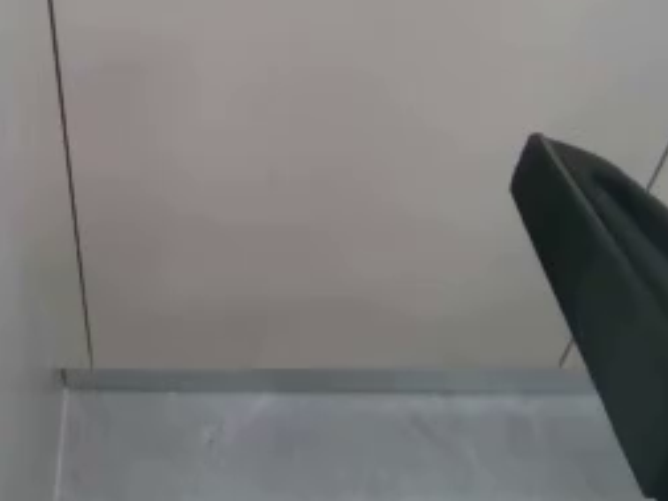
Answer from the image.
Question: Can you tell how far point (x=67, y=475) is from the camera?
Answer: 773 millimetres

Question: Can you tell how far point (x=486, y=216) is from the camera?
Answer: 789 millimetres

Question: Can you tell how far point (x=340, y=250) is from the camera?
Answer: 794 millimetres

Question: Can you tell how far point (x=475, y=250) is from the camera?
Answer: 819 millimetres

Question: Can you tell how far point (x=518, y=343) is from the camera?
Answer: 945 millimetres

Question: Can you tell how far point (x=205, y=157) is from the camera?
Answer: 693 millimetres

